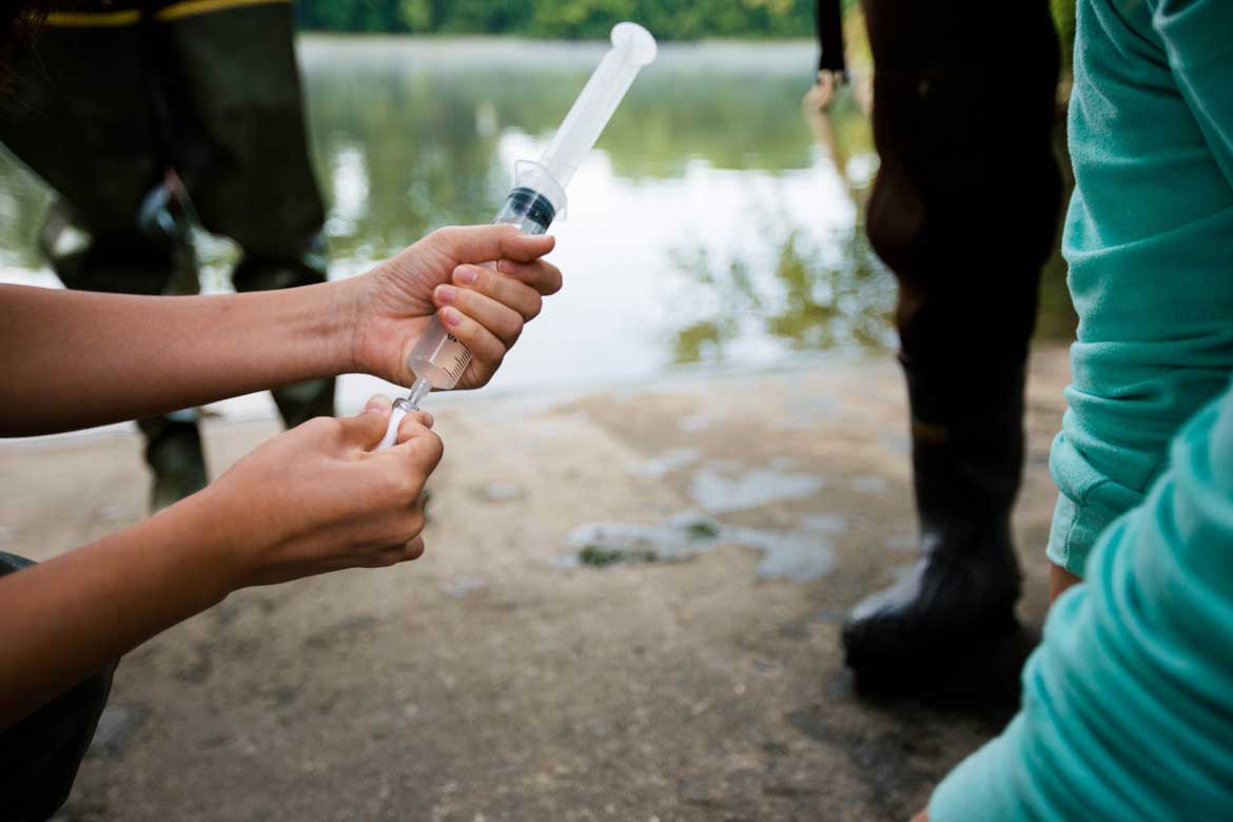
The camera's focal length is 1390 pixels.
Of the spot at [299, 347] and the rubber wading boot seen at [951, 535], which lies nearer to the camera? The spot at [299, 347]
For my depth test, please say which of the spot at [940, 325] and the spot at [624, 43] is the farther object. The spot at [940, 325]
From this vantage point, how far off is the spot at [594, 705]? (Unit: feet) 5 ft
